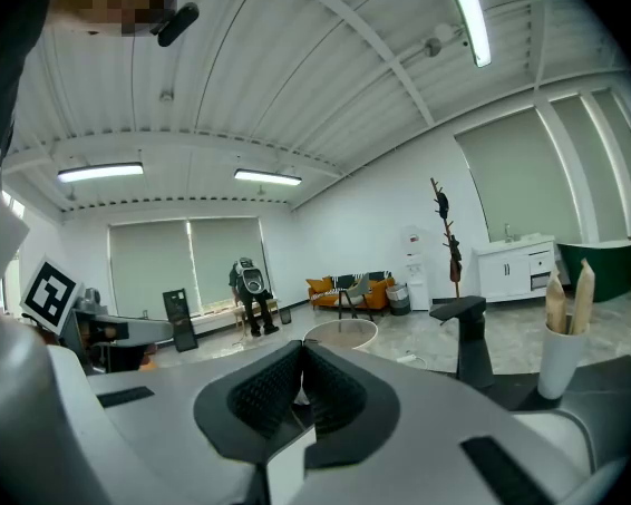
camera-nearest of the surface at (207, 250) and the surface at (207, 136):
surface at (207, 136)
direct distance the surface at (207, 250)–the surface at (207, 136) (feet):
8.0
the surface at (433, 176) camera depth (feet):
7.5
shallower of the surface at (168, 186) and the surface at (347, 265):
surface at (168, 186)
